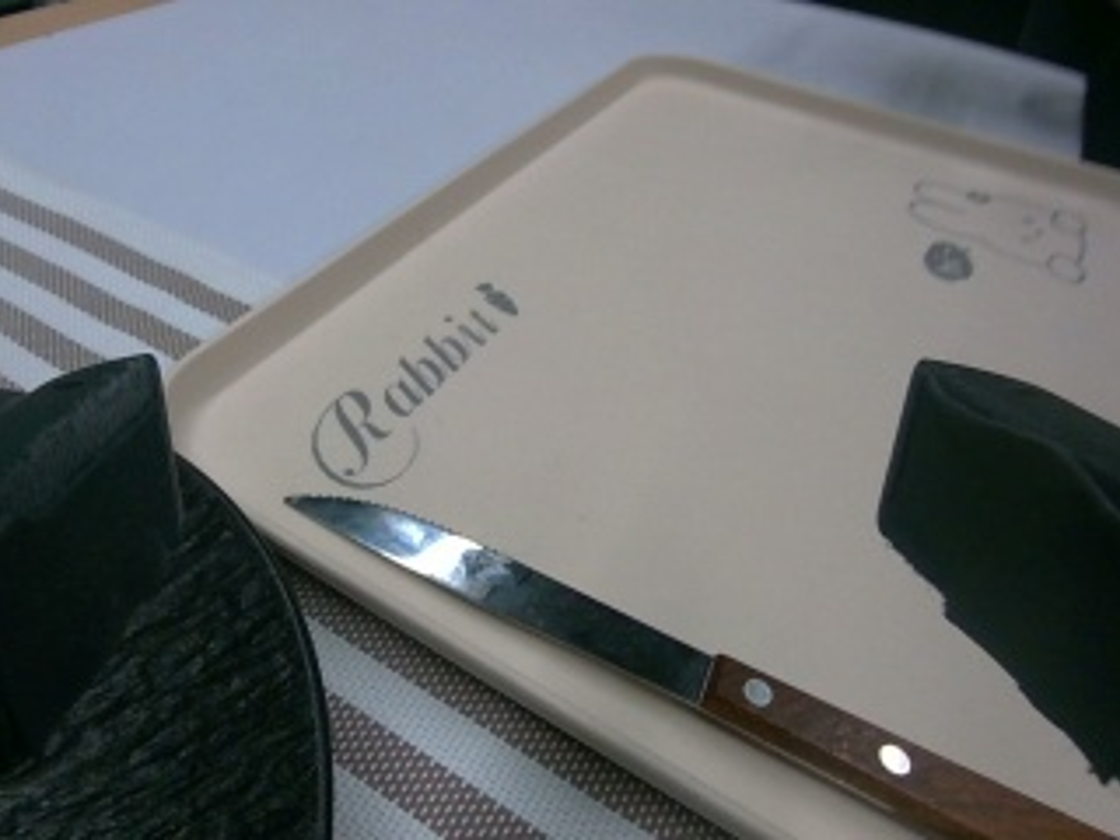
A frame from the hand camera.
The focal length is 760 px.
[request] If you numbered the blade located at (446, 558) and the brown wooden handle from right to left, which would get number 1: the brown wooden handle or the blade?
A: the brown wooden handle
B: the blade
[reply] A
[request] If the brown wooden handle is struck on the side facing toward the blade, which way does it get knocked from the camera's view, right or left?
A: right
B: left
[reply] A
